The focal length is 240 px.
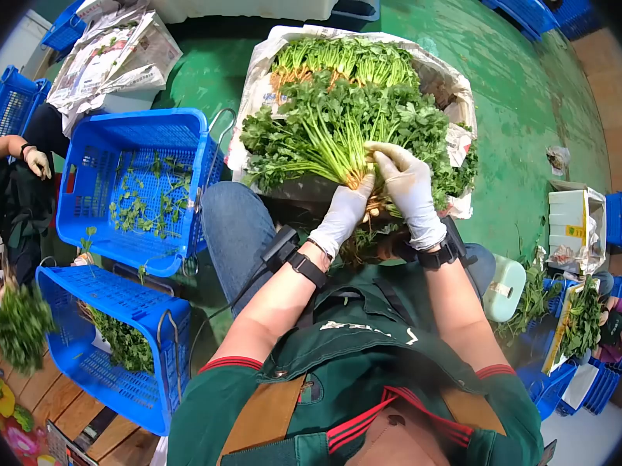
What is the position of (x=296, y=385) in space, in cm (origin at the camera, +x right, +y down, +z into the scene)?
(-1.2, 12.5, 16.7)

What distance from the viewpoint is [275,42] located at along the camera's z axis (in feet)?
1.495

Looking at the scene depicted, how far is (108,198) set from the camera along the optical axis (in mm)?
761

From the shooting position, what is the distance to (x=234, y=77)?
0.782 meters

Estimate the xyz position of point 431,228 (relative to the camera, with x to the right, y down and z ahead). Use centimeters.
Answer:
(15.9, -0.6, 28.6)

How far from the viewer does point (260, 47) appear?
46.7 cm

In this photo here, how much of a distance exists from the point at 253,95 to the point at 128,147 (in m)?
0.712

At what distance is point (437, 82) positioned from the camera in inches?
20.72

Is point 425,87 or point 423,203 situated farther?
point 425,87

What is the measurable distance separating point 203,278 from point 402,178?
0.784 meters

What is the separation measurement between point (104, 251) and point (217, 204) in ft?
1.969

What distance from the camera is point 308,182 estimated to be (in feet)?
1.600

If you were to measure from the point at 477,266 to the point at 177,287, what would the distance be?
0.901 m

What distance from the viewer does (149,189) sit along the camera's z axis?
778 mm

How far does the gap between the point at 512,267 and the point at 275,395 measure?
0.950 meters

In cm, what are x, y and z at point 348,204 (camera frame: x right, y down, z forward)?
(5.8, -4.4, 36.4)

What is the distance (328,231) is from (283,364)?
0.682 feet

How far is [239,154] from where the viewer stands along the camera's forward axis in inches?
18.81

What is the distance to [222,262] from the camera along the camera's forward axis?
0.373 meters
